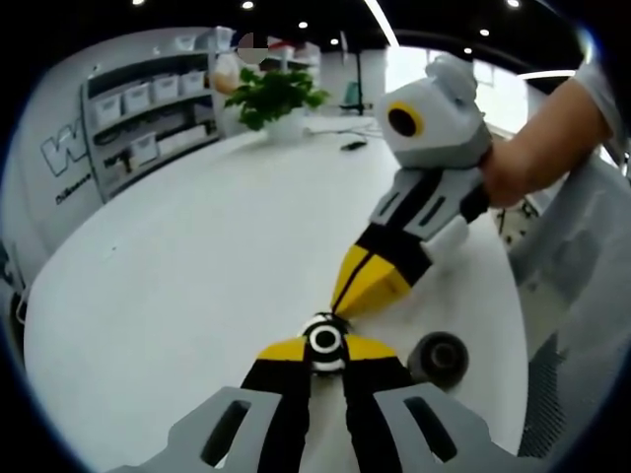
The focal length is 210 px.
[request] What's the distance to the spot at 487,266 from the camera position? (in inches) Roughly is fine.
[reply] 7 in
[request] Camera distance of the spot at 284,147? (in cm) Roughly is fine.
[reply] 64 cm
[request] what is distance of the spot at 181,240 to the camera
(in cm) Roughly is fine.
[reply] 25 cm
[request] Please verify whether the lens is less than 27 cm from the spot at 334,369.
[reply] yes
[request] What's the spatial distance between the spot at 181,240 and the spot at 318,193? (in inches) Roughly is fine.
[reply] 9 in
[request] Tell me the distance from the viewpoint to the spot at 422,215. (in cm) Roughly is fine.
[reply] 12 cm
